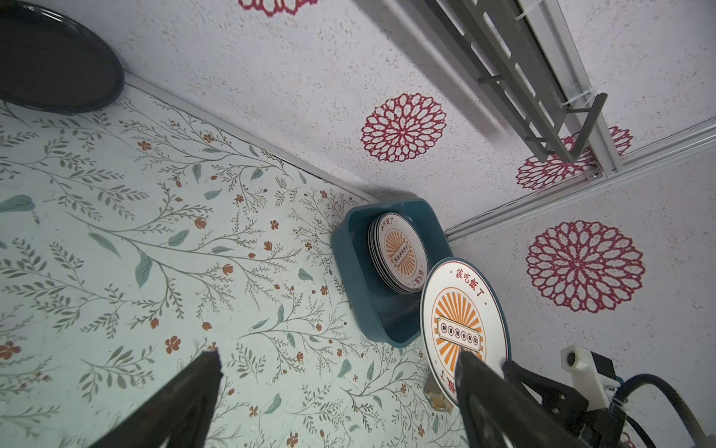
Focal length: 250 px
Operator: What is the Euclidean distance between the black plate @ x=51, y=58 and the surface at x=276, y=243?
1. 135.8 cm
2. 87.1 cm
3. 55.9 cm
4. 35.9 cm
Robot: 4. 35.9 cm
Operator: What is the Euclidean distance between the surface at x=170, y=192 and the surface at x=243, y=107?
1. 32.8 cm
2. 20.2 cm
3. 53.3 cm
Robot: 2. 20.2 cm
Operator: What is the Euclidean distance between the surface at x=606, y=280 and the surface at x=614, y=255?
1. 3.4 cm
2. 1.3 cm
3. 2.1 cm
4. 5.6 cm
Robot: 4. 5.6 cm
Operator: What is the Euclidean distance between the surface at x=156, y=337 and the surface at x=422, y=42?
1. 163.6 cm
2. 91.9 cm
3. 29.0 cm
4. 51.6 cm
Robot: 4. 51.6 cm
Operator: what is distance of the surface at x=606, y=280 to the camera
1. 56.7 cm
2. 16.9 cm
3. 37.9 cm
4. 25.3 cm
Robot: 1. 56.7 cm
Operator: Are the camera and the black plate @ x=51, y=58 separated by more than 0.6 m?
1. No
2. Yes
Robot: 1. No
